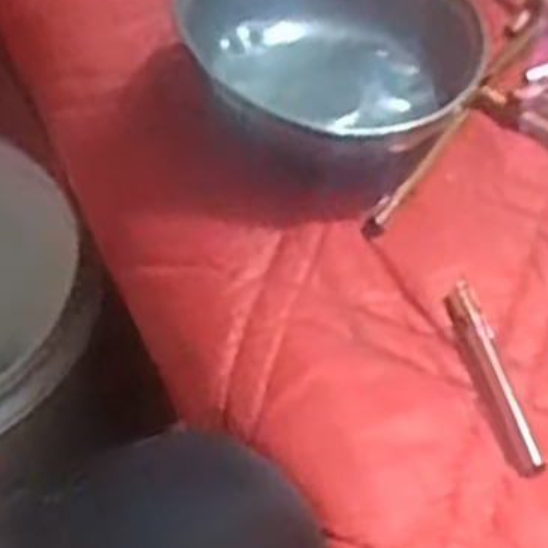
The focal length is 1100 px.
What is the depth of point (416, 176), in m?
0.50
